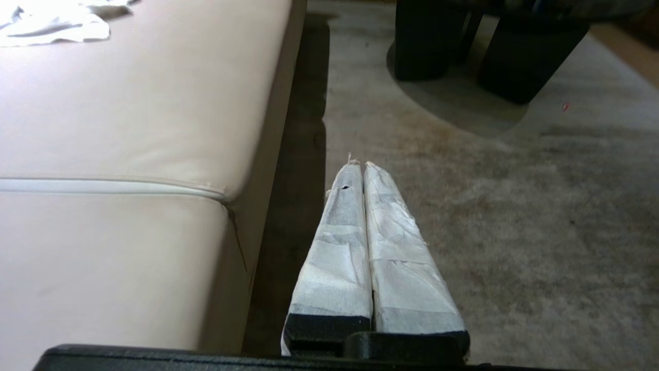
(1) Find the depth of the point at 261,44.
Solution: About 26.5 inches.
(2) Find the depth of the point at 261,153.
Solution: About 20.9 inches.
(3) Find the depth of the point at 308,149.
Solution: About 43.5 inches.
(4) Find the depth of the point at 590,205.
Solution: About 39.6 inches.
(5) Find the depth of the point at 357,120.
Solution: About 48.2 inches.
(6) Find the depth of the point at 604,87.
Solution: About 59.1 inches.
